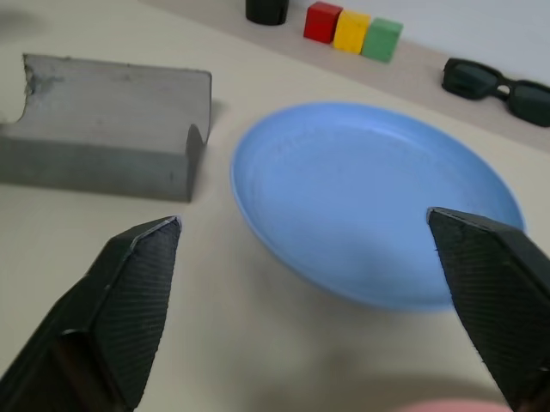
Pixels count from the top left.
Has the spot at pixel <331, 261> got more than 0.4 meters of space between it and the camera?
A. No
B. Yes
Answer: A. No
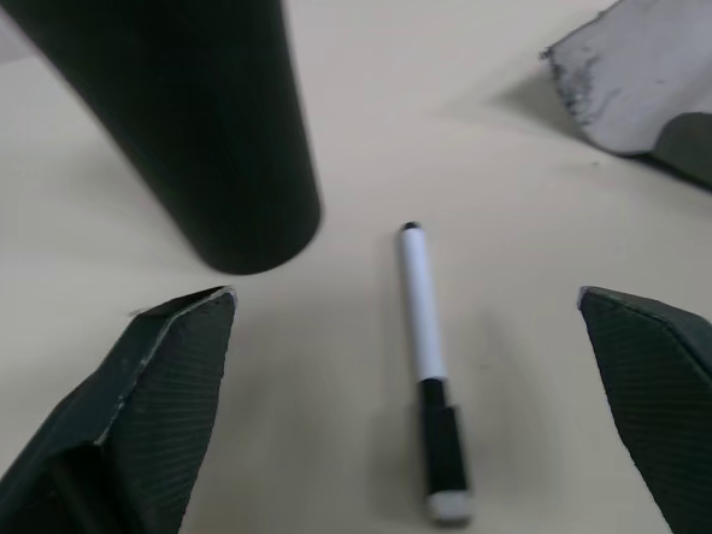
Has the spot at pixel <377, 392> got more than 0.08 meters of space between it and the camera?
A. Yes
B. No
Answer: A. Yes
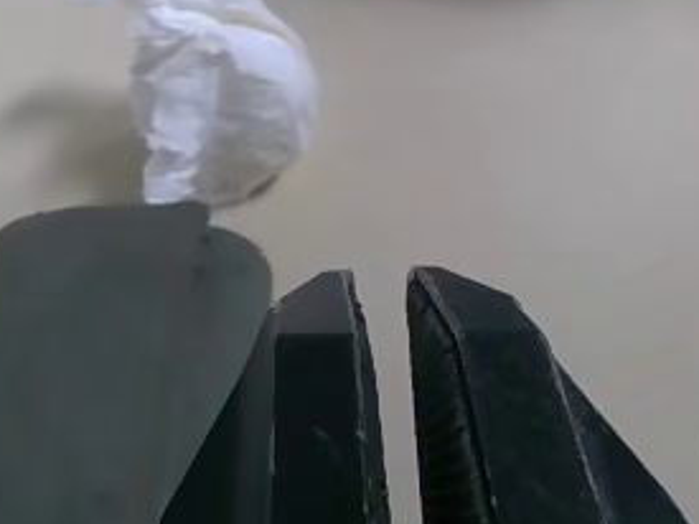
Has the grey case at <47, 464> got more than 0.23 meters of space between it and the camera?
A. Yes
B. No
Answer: B. No
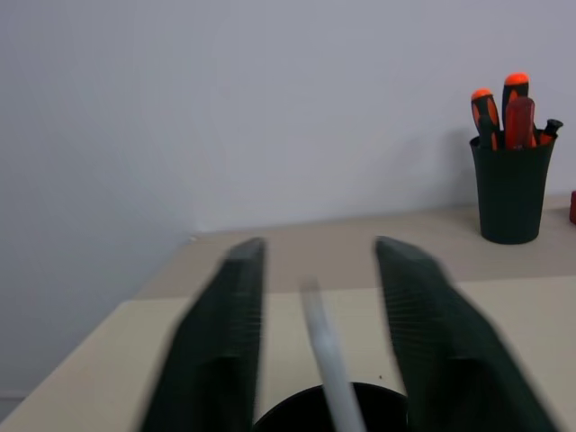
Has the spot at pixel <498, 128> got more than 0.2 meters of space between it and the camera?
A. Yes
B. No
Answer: A. Yes
